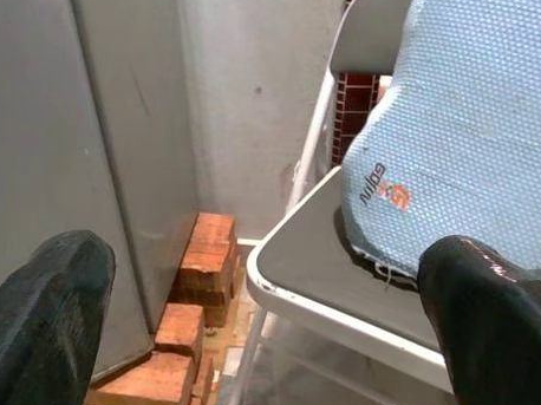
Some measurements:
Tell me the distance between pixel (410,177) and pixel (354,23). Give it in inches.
11.0 inches
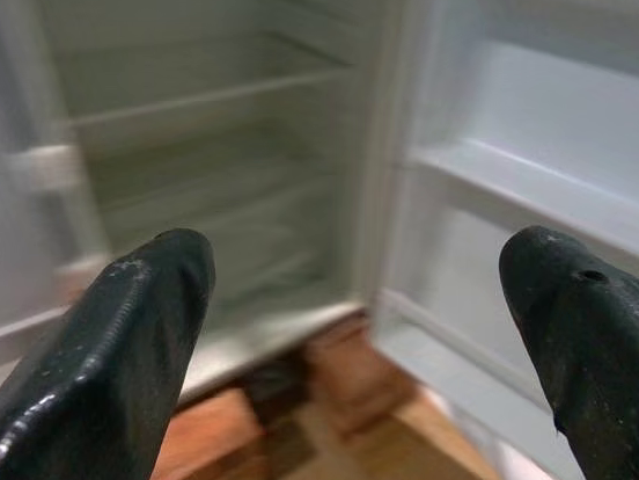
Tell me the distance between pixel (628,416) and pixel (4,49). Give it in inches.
17.6 inches
